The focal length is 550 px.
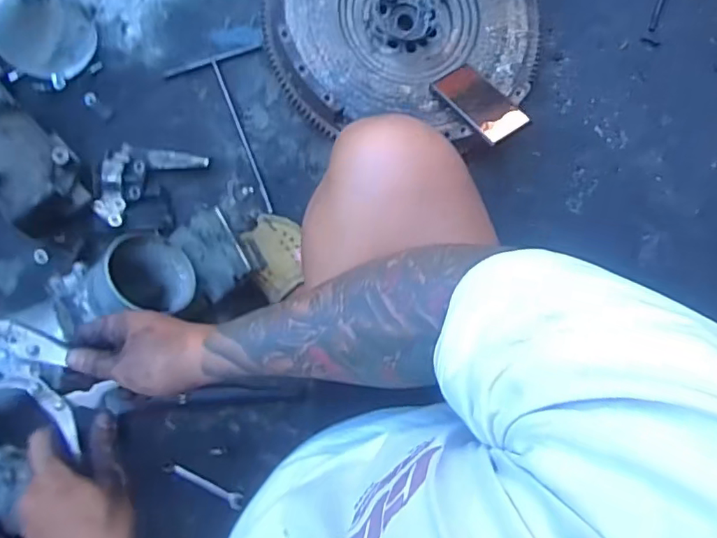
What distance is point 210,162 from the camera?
894 mm

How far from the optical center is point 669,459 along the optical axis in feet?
0.649

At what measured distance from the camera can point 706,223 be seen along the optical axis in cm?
100.0

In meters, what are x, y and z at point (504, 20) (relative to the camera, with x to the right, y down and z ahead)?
(0.252, -0.428, 0.951)

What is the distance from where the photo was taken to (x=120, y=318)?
0.458 m

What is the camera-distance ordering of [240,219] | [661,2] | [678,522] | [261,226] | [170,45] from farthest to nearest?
[661,2] → [170,45] → [261,226] → [240,219] → [678,522]

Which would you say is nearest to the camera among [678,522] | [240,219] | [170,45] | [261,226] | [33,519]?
[678,522]

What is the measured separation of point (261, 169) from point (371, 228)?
50.6 cm

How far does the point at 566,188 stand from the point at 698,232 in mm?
255

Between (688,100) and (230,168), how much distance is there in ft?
2.749

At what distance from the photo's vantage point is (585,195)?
3.234ft

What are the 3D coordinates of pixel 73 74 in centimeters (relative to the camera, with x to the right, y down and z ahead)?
(-46.0, -31.5, 89.3)

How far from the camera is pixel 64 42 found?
90.3 cm

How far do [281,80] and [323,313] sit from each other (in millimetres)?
602

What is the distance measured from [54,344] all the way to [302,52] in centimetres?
60.8

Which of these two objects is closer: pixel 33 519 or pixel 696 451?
pixel 696 451

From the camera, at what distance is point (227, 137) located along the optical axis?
3.003 ft

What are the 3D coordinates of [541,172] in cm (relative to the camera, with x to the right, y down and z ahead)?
(32.6, -17.3, 98.5)

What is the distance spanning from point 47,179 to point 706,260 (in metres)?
1.093

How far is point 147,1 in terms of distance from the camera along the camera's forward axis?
0.944m

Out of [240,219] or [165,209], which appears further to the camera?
[165,209]

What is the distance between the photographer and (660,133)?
100.1 cm

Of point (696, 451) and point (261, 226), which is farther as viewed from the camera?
point (261, 226)
